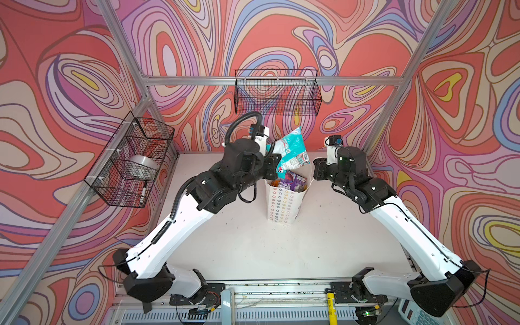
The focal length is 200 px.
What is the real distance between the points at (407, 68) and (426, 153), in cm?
39.9
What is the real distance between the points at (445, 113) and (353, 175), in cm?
53.1
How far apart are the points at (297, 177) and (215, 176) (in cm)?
49.0
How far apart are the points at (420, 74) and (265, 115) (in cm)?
71.7
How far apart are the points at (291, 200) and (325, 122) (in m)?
0.585
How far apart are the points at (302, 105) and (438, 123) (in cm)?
57.5
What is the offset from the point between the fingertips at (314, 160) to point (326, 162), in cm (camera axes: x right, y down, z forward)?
1.0, 1.4, -10.6
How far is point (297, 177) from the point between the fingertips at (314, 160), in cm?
14.1
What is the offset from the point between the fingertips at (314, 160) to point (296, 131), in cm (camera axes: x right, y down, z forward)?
-8.7, -8.3, -11.0
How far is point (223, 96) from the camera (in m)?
1.001
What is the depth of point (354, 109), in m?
1.067
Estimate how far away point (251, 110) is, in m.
1.070
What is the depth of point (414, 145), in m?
0.871
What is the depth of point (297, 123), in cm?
113.5
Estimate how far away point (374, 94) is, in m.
1.007
